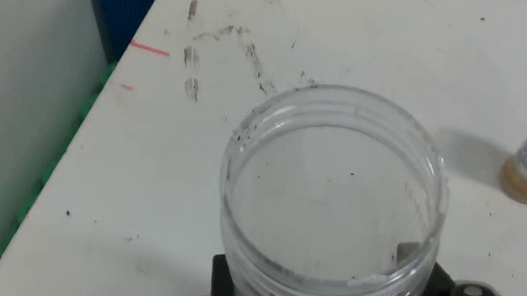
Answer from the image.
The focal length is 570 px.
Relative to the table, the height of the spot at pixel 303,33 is 0.0 cm.
